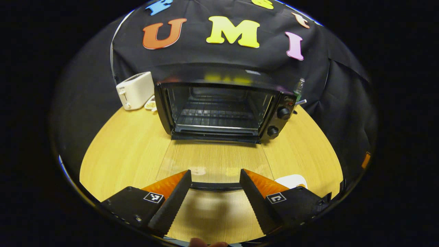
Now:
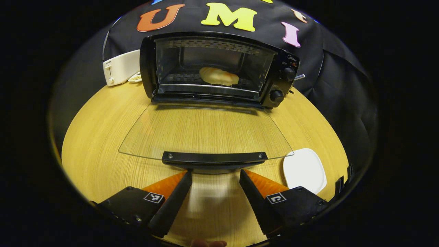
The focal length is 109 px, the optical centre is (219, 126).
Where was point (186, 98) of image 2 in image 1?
[198, 136]
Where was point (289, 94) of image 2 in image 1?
[290, 119]
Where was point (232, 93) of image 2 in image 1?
[235, 131]
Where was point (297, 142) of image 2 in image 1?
[288, 169]
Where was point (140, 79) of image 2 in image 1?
[154, 107]
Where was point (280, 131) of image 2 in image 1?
[273, 160]
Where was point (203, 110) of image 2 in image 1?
[212, 145]
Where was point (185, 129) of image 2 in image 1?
[199, 162]
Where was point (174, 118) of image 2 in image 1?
[190, 152]
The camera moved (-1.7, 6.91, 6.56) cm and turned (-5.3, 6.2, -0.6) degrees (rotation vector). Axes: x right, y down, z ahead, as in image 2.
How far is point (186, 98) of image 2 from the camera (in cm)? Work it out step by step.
In image 1: (198, 136)
Lens distortion: too large to triangulate
Depth ≈ 21.3 cm
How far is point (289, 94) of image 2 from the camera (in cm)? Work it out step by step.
In image 1: (290, 119)
Lens distortion: too large to triangulate
Depth ≈ 39.0 cm
